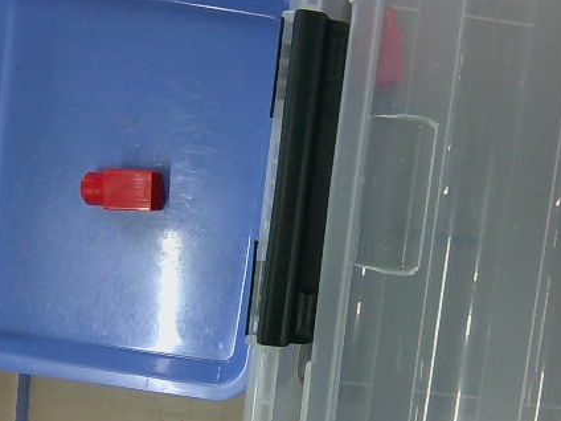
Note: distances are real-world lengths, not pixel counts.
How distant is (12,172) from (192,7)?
0.196 metres

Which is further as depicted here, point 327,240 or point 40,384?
point 40,384

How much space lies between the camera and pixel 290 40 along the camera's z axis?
12.88 inches

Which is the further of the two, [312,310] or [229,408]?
[229,408]

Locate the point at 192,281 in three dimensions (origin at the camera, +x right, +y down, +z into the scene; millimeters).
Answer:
(-72, 58, 505)

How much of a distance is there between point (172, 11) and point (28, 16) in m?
0.114

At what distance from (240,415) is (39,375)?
0.163m

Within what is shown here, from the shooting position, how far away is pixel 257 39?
0.497 m

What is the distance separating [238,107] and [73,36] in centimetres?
14.2

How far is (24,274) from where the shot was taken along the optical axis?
51.2 cm

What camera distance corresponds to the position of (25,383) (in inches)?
20.25

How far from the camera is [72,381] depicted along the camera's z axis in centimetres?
51.2

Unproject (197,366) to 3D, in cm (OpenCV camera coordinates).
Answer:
(-6.8, 12.8, 50.3)

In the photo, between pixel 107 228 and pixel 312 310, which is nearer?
pixel 312 310

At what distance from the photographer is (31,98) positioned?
50.8cm

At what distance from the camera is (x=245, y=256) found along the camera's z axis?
1.648 feet

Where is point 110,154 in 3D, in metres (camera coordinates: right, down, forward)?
(-0.136, -0.045, 0.506)

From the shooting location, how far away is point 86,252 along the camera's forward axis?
1.668ft

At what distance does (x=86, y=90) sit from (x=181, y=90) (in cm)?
7.6

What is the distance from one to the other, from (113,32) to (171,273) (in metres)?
0.197

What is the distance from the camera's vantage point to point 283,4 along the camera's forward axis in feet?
1.561
